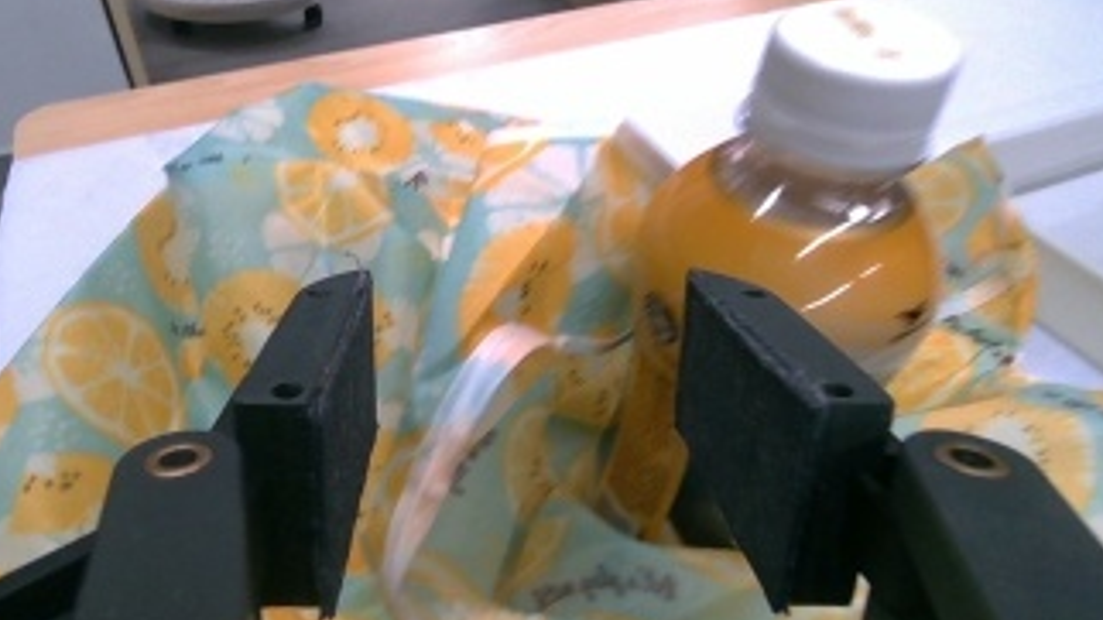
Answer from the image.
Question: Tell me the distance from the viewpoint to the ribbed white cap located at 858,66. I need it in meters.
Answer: 0.116

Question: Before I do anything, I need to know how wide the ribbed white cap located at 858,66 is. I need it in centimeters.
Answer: 2.8

